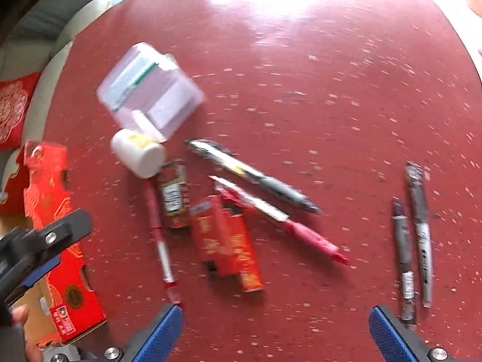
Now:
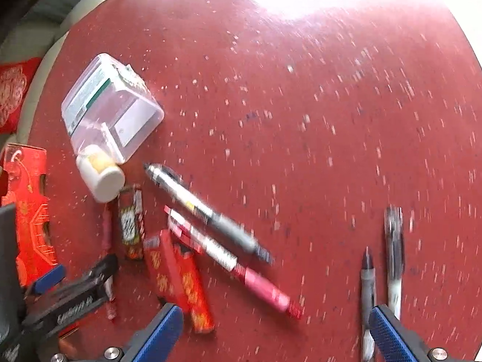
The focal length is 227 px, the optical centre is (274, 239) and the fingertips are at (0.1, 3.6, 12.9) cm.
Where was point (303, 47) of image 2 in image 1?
[319, 40]
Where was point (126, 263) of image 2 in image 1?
[170, 233]
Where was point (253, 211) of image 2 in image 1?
[296, 172]
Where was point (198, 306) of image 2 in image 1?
[249, 265]
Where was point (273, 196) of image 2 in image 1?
[312, 158]
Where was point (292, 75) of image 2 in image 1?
[315, 62]
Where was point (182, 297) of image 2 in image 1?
[232, 257]
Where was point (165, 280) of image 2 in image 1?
[215, 243]
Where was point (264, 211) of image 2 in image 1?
[306, 171]
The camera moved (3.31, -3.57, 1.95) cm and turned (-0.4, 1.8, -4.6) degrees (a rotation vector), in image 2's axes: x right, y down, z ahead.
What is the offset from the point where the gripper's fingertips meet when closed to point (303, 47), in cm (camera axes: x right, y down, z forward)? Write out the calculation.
In image 1: (319, 40)
Lens distortion: too large to triangulate
Depth by eye ≈ 14.1 cm
Right of the camera ≈ 2.5 cm
Down from the camera ≈ -16.5 cm
From the fingertips = (right, down, depth) - fingertips = (2.5, -16.5, 14.1) - (0.1, 3.6, 12.9) = (2.4, -20.1, 1.2) cm
Between the fingers? no
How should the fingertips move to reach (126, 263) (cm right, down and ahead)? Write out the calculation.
In image 1: (170, 233)
Lens distortion: too large to triangulate
Depth by eye ≈ 19.0 cm
Right of the camera ≈ -14.7 cm
Down from the camera ≈ 2.4 cm
From the fingertips = (right, down, depth) - fingertips = (-14.7, 2.4, 19.0) - (0.1, 3.6, 12.9) = (-14.8, -1.2, 6.1) cm
Between the fingers? no
